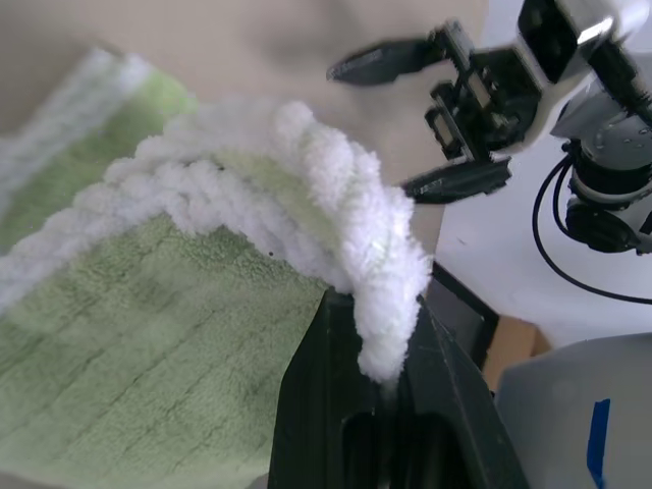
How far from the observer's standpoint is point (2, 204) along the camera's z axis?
14.3 cm

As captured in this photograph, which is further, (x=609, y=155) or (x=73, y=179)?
(x=609, y=155)

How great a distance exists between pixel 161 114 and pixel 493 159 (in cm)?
17.3

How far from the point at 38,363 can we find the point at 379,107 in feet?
0.909

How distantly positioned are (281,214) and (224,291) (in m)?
0.037

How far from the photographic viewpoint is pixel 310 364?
64 millimetres

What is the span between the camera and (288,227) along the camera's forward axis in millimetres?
75

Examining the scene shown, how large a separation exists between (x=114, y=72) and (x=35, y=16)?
0.035 m

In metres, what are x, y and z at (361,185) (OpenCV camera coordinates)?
(0.006, -0.010, 0.065)

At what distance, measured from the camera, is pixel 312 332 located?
67 mm

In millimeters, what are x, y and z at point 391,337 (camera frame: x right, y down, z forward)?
(10, 14, 63)

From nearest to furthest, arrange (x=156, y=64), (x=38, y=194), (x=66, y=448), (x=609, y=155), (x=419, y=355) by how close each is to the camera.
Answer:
(x=419, y=355), (x=66, y=448), (x=38, y=194), (x=156, y=64), (x=609, y=155)

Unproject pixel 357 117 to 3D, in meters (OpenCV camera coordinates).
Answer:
(0.023, -0.095, 0.296)

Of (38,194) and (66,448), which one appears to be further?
(38,194)

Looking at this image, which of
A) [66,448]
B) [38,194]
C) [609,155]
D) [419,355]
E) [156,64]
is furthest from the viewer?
[609,155]

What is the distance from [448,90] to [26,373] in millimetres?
234

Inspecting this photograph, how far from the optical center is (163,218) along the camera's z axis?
89 mm

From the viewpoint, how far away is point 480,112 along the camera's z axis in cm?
22.1

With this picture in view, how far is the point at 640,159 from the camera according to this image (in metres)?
0.269

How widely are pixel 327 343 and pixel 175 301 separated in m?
0.055

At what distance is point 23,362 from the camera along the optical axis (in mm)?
100

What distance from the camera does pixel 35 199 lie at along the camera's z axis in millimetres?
153
